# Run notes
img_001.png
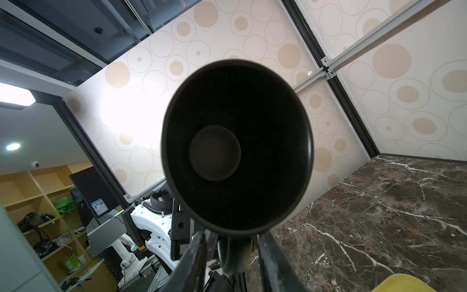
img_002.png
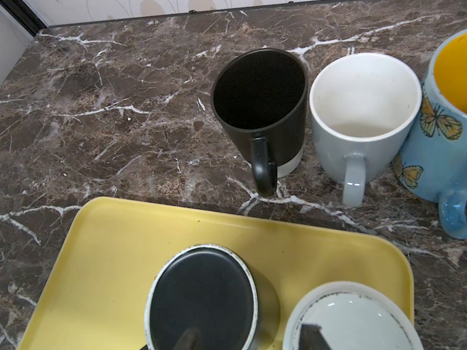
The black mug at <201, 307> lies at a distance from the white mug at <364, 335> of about 0.102 metres.
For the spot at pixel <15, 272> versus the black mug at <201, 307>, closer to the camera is the black mug at <201, 307>.
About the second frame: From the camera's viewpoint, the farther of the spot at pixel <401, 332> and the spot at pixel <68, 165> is the spot at pixel <68, 165>.
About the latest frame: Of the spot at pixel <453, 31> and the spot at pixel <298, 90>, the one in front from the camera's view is the spot at pixel <298, 90>.
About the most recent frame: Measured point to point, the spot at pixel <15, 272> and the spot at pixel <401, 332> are 0.438 metres apart.
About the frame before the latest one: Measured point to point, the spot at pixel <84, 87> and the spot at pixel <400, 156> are 1.283 metres apart.
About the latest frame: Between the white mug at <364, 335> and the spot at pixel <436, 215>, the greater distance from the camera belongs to the spot at pixel <436, 215>.
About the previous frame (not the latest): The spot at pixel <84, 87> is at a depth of 0.682 metres.
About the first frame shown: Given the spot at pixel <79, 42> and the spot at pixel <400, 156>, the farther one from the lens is the spot at pixel <79, 42>.
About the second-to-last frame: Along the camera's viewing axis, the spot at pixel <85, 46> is 1.749 metres out.
